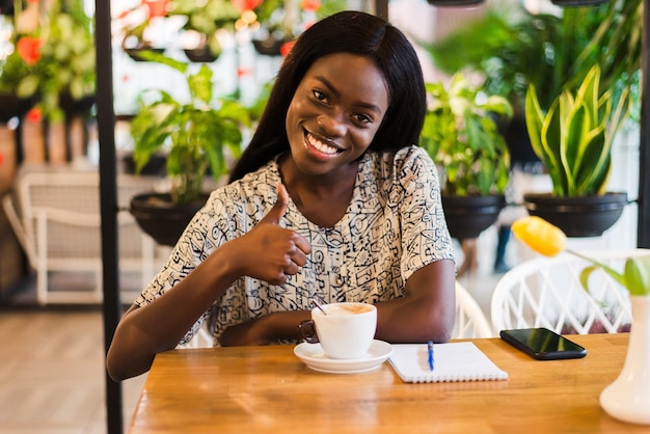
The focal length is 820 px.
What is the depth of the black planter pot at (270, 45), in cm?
409.0
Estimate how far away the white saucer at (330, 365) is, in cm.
117.3
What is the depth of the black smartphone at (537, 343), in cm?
128.7
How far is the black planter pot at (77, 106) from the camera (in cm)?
495.3
